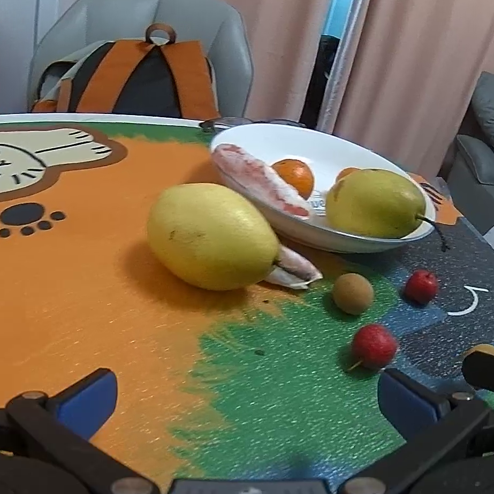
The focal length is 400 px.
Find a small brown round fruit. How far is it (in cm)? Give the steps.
Location: (352, 290)
Endpoints: (337, 278), (367, 308)
Apparent size = sqrt((367 - 337)**2 + (308 - 278)**2) = 42 px
True size ~ 2.8 cm
Depth = focal length * true size / apparent size = 400 * 2.8 / 42 = 26.7 cm
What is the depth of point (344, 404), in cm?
20.1
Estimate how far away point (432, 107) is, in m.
1.655
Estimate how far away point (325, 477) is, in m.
0.166
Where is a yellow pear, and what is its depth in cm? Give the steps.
Location: (206, 233)
Endpoints: (156, 200), (267, 275)
Apparent size = sqrt((267 - 156)**2 + (275 - 200)**2) = 134 px
True size ~ 7.7 cm
Depth = focal length * true size / apparent size = 400 * 7.7 / 134 = 23.0 cm
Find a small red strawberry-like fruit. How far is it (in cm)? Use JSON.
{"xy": [373, 346], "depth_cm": 20.9}
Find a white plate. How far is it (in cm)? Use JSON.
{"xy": [272, 143], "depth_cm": 38.9}
